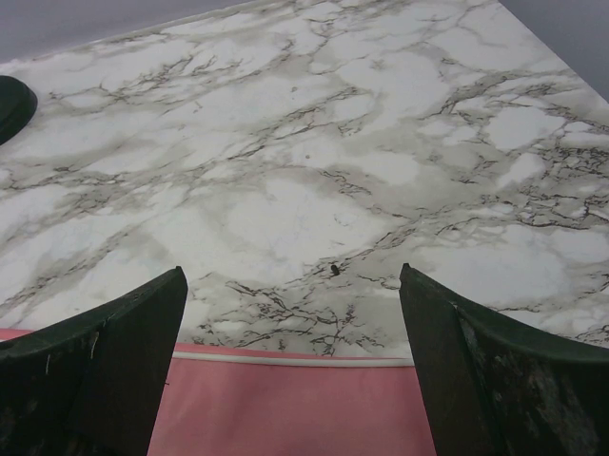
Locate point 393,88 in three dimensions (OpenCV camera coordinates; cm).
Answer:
(7.3, -11.9, 31.3)

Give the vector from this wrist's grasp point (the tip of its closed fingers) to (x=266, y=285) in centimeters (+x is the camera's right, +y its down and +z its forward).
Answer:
(-1.8, 1.4, 7.7)

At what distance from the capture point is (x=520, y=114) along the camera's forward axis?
0.279 meters

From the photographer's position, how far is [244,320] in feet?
0.706

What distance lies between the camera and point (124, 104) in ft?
1.138

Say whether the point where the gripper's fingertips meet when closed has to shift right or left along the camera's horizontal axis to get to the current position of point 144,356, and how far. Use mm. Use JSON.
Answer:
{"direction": "left", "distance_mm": 43}

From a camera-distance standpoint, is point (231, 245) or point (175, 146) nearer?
point (231, 245)

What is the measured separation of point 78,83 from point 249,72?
183 mm

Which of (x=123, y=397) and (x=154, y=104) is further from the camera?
(x=154, y=104)

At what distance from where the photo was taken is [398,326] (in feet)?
0.664

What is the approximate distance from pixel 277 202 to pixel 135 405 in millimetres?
172

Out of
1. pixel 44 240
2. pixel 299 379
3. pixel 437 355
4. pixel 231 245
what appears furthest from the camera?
pixel 44 240

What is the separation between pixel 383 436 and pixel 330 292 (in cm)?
8.7

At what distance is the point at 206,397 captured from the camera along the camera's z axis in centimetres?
16.2

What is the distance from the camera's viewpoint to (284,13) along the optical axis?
40.6 centimetres

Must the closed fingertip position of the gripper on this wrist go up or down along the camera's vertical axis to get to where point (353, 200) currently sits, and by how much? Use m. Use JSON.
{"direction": "up", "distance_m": 0.039}

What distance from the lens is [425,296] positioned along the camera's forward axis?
0.381 feet

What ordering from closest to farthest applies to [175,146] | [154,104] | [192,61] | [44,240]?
[44,240], [175,146], [154,104], [192,61]

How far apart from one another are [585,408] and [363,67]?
12.92 inches

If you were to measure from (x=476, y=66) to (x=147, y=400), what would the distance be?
34.1 centimetres

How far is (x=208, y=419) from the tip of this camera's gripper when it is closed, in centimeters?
7.0

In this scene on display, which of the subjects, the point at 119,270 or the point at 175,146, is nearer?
the point at 119,270

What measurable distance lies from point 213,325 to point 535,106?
0.920 feet

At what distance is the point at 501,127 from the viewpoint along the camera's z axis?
0.899ft

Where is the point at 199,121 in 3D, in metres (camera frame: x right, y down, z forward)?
(-0.093, -0.094, 0.320)

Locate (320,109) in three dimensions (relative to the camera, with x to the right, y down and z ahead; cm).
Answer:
(1.1, -10.0, 30.9)

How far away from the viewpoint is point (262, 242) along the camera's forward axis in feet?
0.798
